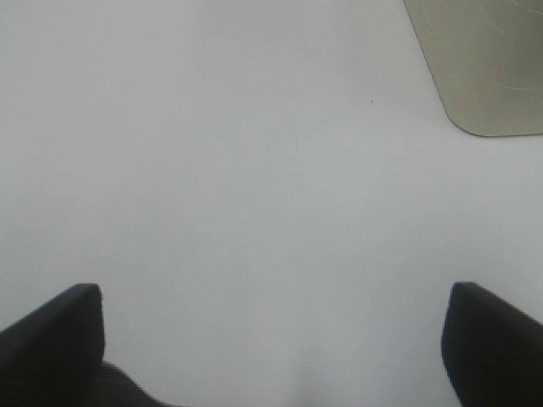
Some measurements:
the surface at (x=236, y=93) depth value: 439 millimeters.
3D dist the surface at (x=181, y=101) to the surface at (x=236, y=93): 50 millimeters.
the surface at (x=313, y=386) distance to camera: 308 millimeters.
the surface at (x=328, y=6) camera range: 502 millimeters.
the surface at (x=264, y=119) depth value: 423 millimeters.
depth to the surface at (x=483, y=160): 400 millimeters.
